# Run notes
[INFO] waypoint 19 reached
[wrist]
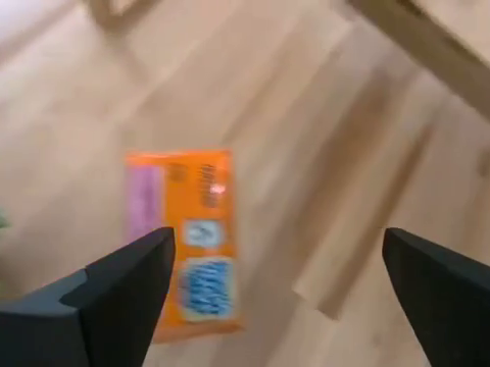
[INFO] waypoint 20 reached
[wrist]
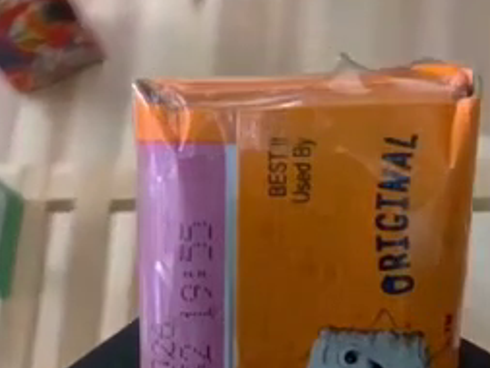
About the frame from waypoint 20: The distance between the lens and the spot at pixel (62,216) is 252 mm.
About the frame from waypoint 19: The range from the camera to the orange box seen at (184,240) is 123 mm.
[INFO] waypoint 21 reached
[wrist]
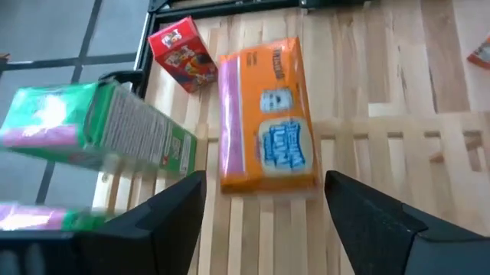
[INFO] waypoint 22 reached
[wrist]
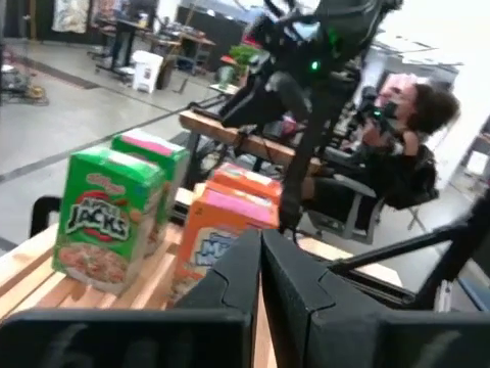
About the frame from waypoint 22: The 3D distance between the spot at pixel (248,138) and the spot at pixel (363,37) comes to 1354 mm.
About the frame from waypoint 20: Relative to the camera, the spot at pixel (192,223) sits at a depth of 69 mm.
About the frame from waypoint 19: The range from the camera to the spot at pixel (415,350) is 274 mm.
